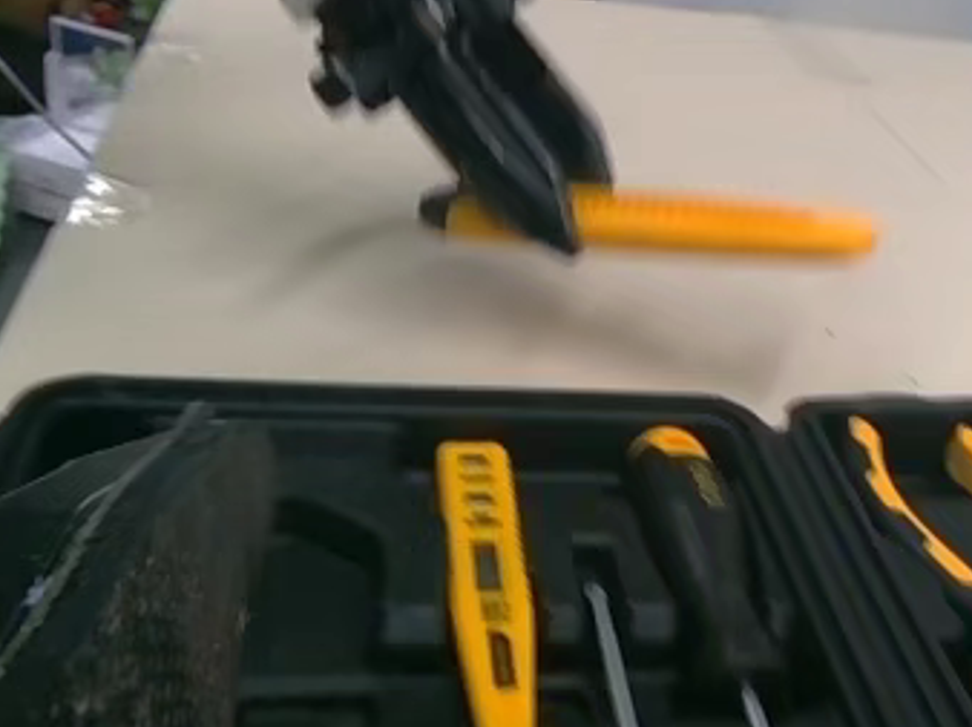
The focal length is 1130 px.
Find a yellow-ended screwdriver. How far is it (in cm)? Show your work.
Location: (490, 587)
Edge pixels: (464, 686), (532, 676)
Size in pixels = √((532 - 464)² + (686 - 676)²) = 69 px
Physical size ≈ 1.4 cm
Depth = focal length · physical size / size in pixels = 1130 · 1.4 / 69 = 22.9 cm
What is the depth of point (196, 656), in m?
0.08
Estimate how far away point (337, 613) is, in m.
0.25
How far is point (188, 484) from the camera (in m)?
0.08
